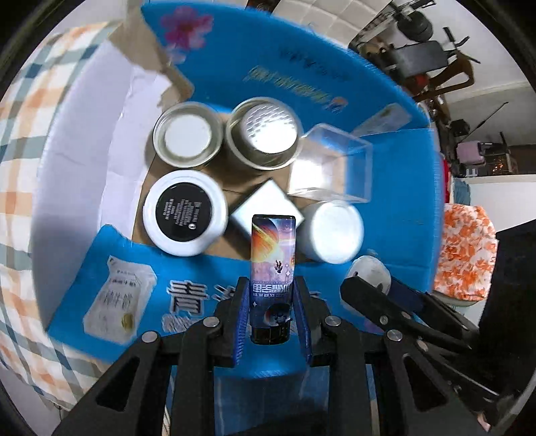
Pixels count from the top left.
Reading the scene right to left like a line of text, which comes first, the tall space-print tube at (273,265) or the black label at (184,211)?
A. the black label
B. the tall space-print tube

B

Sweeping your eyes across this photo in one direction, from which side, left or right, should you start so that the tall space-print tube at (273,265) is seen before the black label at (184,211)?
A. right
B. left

A

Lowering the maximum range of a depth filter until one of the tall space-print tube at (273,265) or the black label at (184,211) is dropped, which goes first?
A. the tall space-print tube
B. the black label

B

